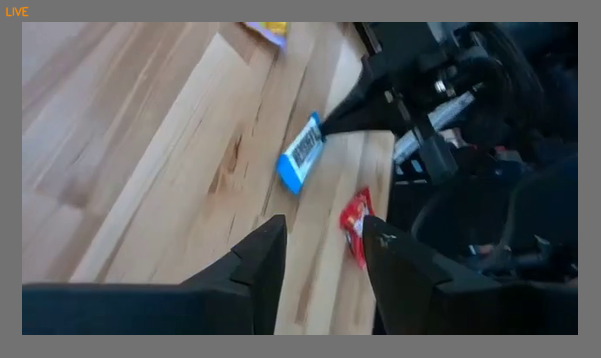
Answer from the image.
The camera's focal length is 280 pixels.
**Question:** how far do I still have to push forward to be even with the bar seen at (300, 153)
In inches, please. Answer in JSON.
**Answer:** {"answer_in": 5.8}

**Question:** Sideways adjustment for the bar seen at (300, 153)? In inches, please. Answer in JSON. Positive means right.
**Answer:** {"right_in": -0.5}

